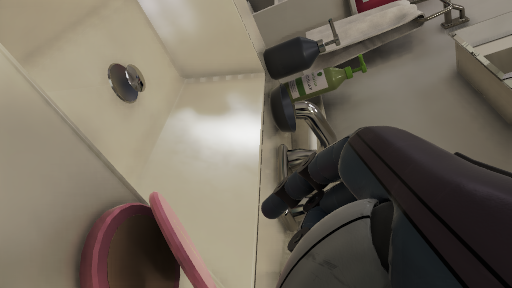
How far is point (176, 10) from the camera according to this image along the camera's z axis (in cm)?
55.7

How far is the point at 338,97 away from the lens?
0.811 metres

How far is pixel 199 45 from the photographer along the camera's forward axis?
59.7 centimetres

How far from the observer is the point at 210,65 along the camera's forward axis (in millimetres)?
621

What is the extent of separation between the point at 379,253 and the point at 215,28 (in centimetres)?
58.6

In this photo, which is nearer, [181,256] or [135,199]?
[181,256]

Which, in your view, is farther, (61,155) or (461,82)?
(461,82)

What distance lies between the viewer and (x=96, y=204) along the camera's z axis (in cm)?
16.8

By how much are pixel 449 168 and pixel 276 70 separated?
653 mm

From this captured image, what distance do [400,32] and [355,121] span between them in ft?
0.925

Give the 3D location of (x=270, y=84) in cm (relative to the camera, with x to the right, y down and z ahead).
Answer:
(3.1, -12.7, 69.6)

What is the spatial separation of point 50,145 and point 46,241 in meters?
0.044

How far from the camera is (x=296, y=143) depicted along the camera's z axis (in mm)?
705

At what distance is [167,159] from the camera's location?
437 mm

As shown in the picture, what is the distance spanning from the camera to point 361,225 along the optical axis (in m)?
0.073

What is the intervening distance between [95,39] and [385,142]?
1.346 ft

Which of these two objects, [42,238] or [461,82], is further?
[461,82]

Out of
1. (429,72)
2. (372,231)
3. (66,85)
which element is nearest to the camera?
(372,231)

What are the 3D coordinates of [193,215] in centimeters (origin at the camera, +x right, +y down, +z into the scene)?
(-7.1, 8.1, 37.3)

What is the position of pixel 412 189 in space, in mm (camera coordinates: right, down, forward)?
(34, 10, 70)

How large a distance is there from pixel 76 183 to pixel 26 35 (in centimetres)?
19.3

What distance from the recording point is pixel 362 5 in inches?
40.47

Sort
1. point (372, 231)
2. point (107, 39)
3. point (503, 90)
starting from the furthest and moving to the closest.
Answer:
point (503, 90) > point (107, 39) > point (372, 231)
